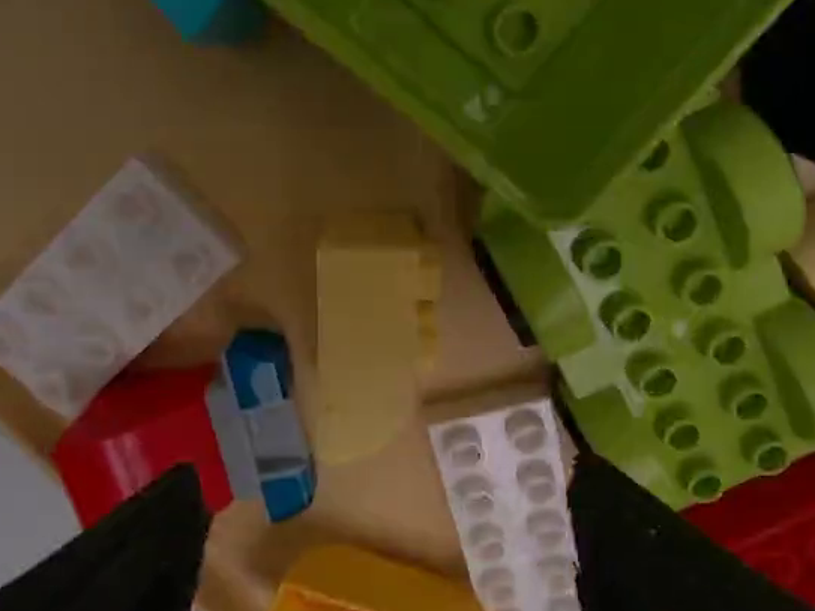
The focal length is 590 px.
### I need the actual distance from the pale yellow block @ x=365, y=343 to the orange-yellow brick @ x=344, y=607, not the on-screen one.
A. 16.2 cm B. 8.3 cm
B. 8.3 cm

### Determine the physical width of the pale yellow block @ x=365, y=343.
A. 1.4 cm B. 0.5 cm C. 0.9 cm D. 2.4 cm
D. 2.4 cm

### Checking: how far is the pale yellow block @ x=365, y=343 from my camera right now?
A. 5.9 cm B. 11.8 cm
B. 11.8 cm

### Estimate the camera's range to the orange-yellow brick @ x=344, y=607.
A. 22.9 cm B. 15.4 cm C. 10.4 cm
B. 15.4 cm

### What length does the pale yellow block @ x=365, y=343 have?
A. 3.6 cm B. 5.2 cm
B. 5.2 cm

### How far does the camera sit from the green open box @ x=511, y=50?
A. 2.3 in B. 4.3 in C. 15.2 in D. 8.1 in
B. 4.3 in

